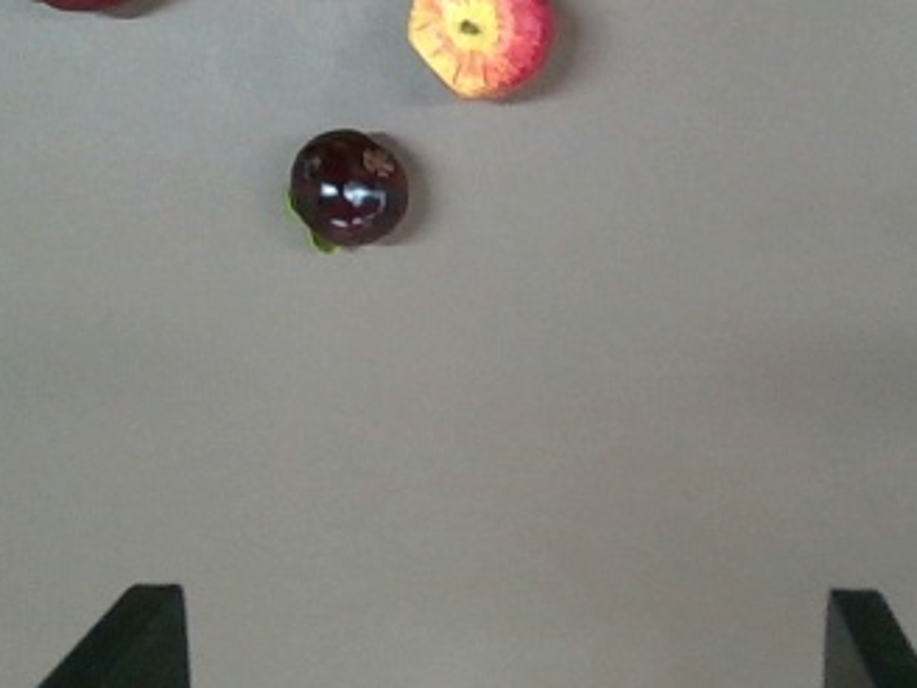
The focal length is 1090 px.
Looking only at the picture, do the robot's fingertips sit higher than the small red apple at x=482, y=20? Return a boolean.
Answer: False.
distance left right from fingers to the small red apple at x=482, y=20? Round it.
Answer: That's 0.03 meters to the left.
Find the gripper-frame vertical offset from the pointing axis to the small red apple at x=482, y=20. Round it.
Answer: Shift 0.13 meters up.
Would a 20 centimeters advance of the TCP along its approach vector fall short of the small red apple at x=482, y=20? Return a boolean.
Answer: True
